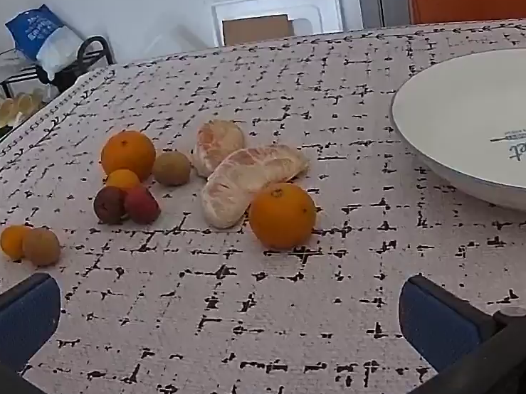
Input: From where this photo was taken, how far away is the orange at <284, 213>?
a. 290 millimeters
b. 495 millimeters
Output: a.
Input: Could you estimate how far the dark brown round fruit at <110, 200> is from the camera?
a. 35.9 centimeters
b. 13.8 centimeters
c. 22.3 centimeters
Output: a.
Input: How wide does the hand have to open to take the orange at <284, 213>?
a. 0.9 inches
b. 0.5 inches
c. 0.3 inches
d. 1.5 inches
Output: d.
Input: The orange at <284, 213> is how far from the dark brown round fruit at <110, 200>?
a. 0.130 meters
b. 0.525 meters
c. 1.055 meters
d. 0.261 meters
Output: a.
